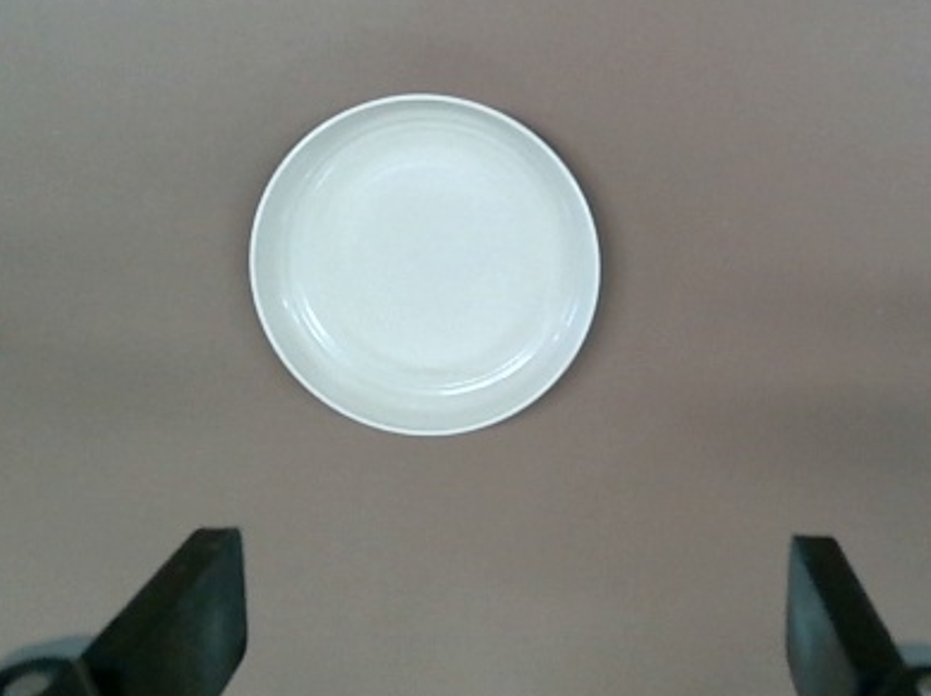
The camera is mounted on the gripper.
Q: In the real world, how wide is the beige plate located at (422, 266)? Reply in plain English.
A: Around 19.9 cm across.
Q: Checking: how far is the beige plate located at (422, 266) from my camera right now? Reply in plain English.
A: The beige plate located at (422, 266) sits about 54.5 cm away.
